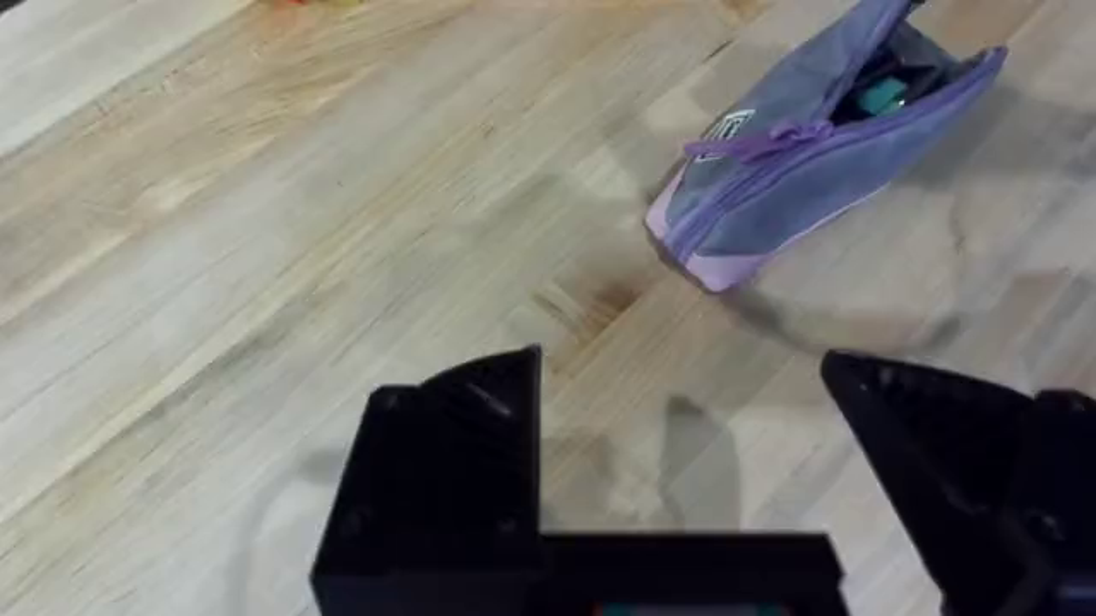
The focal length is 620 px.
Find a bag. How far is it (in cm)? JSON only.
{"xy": [899, 91], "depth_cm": 39.5}
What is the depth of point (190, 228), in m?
0.37
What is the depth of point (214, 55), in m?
0.40
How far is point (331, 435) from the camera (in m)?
0.35
